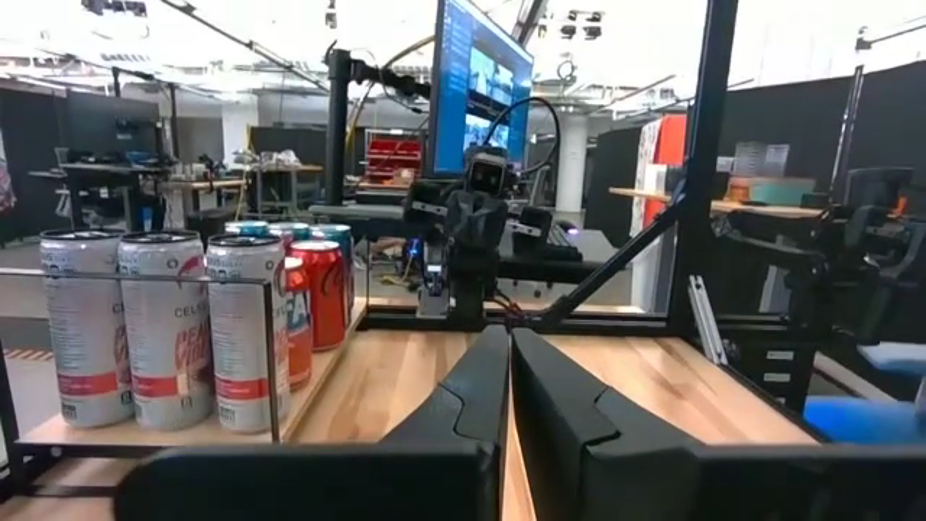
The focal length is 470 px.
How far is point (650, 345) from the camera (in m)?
0.74
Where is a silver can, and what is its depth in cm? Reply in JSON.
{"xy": [242, 255], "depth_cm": 34.3}
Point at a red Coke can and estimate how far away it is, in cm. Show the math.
Position in the image: (320, 252)
Edges: (313, 241), (337, 347)
Apparent size = √((337 − 313)² + (347 − 241)²) = 109 px
Actual size ≈ 12.7 cm
Distance = focal length × actual size / apparent size = 470 × 12.7 / 109 = 54.8 cm
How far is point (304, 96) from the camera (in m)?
5.59
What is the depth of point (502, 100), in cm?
140.5
